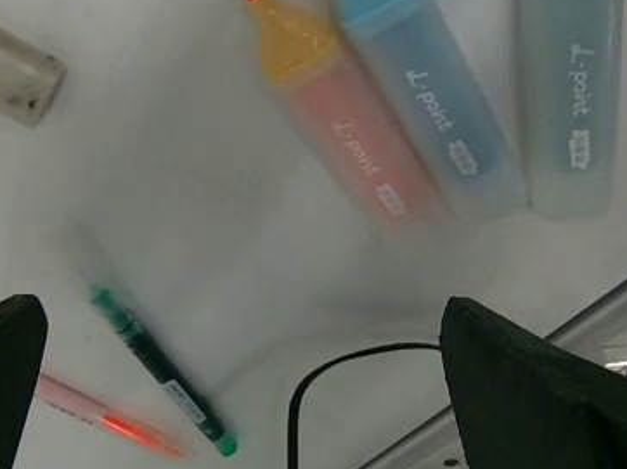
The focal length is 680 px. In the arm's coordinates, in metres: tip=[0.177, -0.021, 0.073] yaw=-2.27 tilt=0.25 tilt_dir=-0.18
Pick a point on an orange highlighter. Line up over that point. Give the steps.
Orange highlighter: pixel (328, 96)
Going straight down, the gripper lands at: (278, 135)
Error right in the picture ≈ 0.015 m
Error up in the picture ≈ 0.018 m
Picture right, in the arm's axes = (cos(yaw), sin(yaw)) = (cos(-2.27), sin(-2.27)) = (-0.644, -0.765)
Picture up, in the arm's axes = (-sin(yaw), cos(yaw)) = (0.765, -0.644)
Move = error right × picture right + error up × picture up = 0.015 × (-0.644, -0.765) + 0.018 × (0.765, -0.644) = (0.004, -0.023) m
Target = tip + move = (0.177, -0.021) + (0.004, -0.023) = (0.181, -0.044) m
Length of the move = √(0.004² + (-0.023)²) = 0.023 m
Lined up already (within 0.02 m)? 0.023 ≥ 0.02, so no
